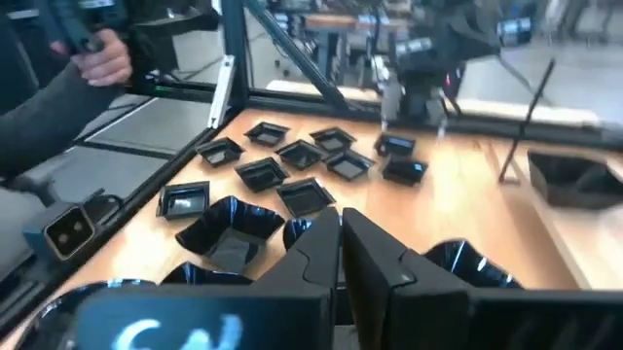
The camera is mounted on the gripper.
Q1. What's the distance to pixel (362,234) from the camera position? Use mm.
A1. 84 millimetres or so.

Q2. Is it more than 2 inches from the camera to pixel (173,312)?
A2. Nope.

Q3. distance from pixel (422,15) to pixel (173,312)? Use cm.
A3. Approximately 52.3 centimetres.

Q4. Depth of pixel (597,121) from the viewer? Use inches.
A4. About 24.4 inches.

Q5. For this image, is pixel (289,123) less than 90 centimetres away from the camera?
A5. Yep.

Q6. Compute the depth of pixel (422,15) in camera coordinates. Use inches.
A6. Depth: 18.0 inches.

